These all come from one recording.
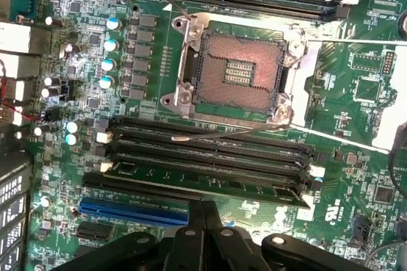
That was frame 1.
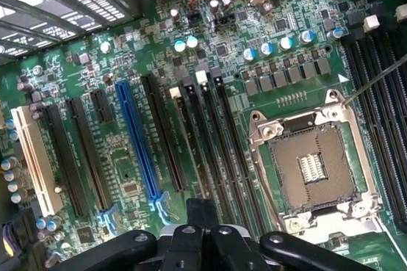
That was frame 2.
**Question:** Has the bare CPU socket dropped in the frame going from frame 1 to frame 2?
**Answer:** yes

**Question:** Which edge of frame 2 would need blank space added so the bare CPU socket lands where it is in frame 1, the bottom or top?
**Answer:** bottom

